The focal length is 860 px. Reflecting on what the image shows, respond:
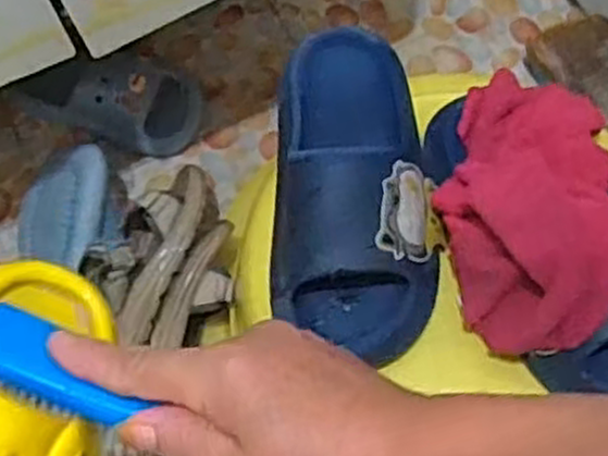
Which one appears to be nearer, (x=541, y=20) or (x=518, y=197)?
(x=518, y=197)

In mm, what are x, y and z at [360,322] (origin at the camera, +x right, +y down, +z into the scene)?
(41, 67, 608)

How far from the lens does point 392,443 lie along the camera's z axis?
30.7 centimetres

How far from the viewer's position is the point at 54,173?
800mm

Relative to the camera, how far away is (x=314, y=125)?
0.65 meters

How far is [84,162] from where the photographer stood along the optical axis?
786 millimetres

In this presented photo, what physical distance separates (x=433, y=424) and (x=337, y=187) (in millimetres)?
305

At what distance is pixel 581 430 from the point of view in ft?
0.95

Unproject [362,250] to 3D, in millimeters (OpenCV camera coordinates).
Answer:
(42, 16, 598)

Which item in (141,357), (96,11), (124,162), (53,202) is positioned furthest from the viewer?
(124,162)

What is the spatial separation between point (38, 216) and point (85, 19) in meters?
0.26

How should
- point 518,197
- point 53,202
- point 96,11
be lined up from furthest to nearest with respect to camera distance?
1. point 53,202
2. point 96,11
3. point 518,197

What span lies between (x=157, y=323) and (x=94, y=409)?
1.253 ft

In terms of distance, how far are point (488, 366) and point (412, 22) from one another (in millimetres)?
449

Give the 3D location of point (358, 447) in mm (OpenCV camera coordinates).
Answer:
(20, 79, 307)

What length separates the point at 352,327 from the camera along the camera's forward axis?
1.998ft

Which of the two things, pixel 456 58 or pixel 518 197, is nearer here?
pixel 518 197

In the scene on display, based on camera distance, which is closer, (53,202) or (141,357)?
(141,357)

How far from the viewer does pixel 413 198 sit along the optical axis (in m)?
0.60

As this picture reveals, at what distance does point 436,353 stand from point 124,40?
0.32 meters

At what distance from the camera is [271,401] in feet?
1.03

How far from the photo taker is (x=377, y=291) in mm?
604

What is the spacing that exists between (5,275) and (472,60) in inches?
24.14
